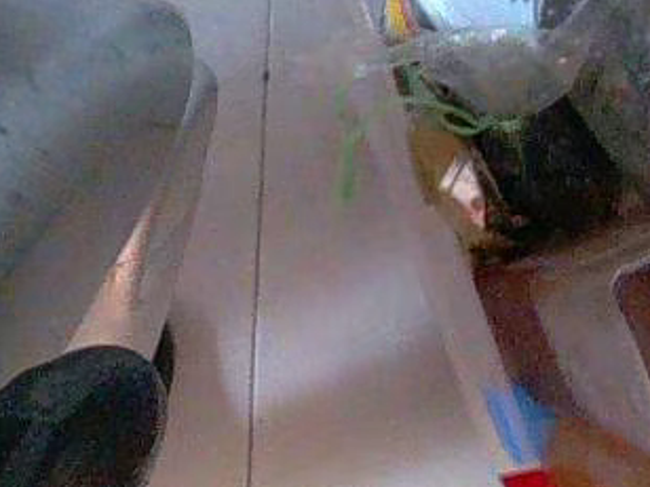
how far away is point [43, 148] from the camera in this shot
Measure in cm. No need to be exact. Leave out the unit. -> 12
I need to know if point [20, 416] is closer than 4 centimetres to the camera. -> no
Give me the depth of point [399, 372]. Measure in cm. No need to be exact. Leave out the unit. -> 58
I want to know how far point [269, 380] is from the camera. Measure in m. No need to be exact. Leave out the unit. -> 0.58
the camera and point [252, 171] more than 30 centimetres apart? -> yes
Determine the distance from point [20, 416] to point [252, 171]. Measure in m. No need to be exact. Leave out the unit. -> 0.53
